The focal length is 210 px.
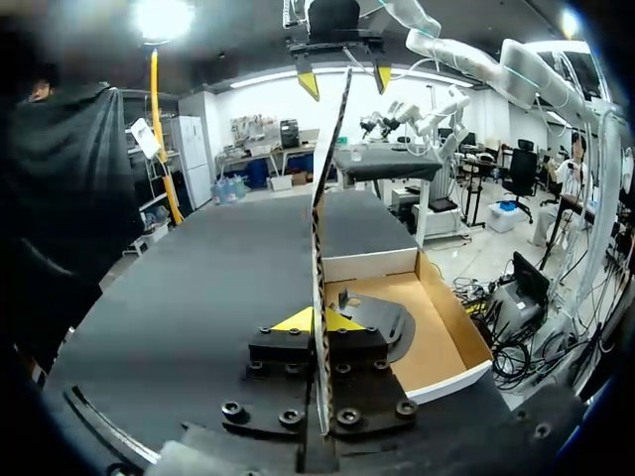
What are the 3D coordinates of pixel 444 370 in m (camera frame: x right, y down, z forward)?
(0.118, 0.130, 0.140)

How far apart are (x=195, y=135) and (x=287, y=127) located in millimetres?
1983

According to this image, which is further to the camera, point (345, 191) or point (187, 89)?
point (187, 89)

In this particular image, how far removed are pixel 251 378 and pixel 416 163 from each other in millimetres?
1441

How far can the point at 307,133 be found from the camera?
171.67 inches

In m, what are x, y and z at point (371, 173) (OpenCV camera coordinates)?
(0.328, -0.377, 1.250)

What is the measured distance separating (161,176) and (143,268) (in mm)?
3485

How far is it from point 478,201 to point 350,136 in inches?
134.04

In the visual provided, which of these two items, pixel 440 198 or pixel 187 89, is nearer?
pixel 440 198

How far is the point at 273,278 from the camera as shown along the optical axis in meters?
0.31

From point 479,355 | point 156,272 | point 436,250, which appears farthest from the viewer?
point 436,250

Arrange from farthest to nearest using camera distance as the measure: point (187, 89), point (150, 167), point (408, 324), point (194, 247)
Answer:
1. point (187, 89)
2. point (150, 167)
3. point (194, 247)
4. point (408, 324)

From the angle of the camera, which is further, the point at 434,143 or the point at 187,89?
the point at 187,89

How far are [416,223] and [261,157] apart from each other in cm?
353.8

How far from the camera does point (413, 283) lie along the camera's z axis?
24.6 centimetres

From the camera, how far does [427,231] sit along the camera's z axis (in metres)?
1.64

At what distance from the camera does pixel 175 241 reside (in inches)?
19.18

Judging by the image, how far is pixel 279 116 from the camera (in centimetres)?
427.1

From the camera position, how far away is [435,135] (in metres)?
1.60

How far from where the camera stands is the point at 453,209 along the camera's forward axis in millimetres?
1567

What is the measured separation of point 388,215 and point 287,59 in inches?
179.89

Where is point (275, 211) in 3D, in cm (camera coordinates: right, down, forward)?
(-12.5, -6.1, 59.0)

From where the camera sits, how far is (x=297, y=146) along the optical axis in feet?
13.76
